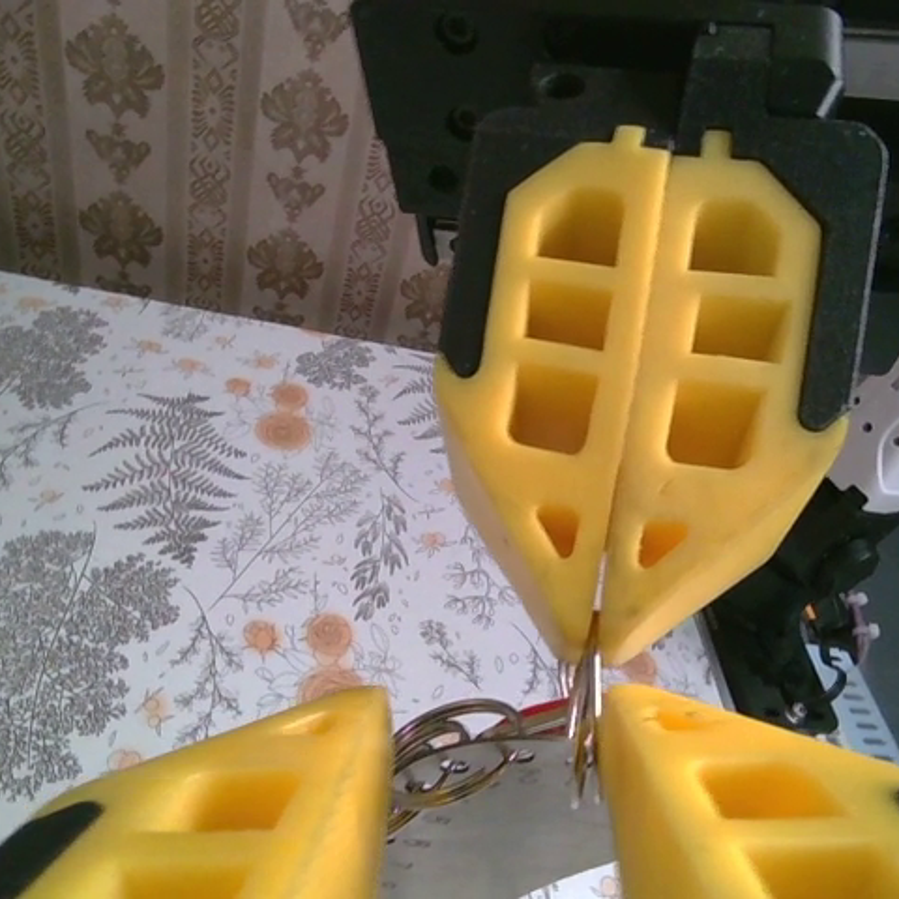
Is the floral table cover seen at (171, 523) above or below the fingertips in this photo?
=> The floral table cover seen at (171, 523) appears above the fingertips in the photo.
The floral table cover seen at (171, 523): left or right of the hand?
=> Measured against the claw, the floral table cover seen at (171, 523) lies left.
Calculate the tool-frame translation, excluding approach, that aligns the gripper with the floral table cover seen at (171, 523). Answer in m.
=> To line the gripper up with the floral table cover seen at (171, 523) in its own frame, it should move 0.200 metres left and 0.170 metres down.
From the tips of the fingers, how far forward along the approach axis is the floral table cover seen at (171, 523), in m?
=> The gripper's remaining advance to be level with the floral table cover seen at (171, 523) is 0.323 metres.
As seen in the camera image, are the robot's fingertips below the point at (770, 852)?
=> No.
